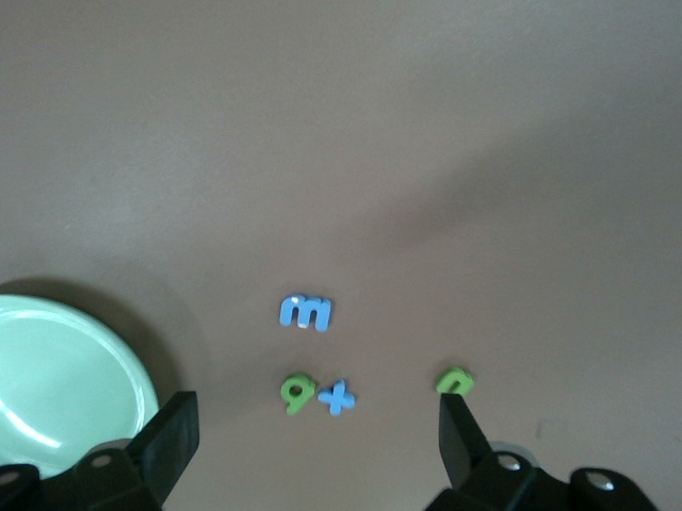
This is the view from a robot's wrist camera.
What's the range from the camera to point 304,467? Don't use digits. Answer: Thirty-six centimetres.
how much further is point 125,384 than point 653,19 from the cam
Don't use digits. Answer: Eight centimetres.
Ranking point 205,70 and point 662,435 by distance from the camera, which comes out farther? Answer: Point 662,435.
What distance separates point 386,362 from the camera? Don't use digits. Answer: Thirty-three centimetres.
